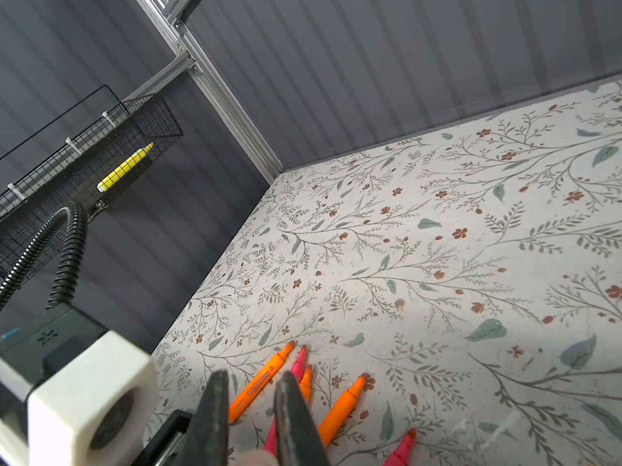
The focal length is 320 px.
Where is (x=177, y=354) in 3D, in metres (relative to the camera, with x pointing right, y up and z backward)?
(-0.246, -0.207, -0.566)

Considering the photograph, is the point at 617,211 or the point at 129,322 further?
the point at 129,322

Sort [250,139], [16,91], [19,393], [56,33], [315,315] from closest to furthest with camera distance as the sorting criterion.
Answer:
[19,393]
[315,315]
[16,91]
[56,33]
[250,139]

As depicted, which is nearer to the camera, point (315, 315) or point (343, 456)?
point (343, 456)

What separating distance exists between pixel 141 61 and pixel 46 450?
0.79 meters

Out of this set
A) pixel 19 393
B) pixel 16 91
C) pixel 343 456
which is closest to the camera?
pixel 19 393

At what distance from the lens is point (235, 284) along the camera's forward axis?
2.036ft

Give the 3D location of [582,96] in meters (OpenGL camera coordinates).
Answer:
(0.344, 0.169, -0.474)

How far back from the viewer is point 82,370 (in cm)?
9.0

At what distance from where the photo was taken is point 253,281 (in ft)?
1.95

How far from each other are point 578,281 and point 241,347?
0.39m

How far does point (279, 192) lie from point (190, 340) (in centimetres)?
39.0

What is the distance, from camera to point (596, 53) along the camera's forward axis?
0.49 m

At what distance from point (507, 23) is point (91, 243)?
2.561ft

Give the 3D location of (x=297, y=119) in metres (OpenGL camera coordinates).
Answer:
(-0.040, 0.265, -0.783)

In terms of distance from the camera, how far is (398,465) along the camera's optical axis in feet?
0.94

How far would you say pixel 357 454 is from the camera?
12.48 inches

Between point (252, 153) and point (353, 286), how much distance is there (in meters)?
0.55

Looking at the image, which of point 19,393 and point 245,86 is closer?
point 19,393

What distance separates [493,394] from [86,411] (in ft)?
1.00

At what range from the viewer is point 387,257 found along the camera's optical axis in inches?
18.12

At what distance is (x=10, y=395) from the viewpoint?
3.30 inches

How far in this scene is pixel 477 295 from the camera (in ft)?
1.19
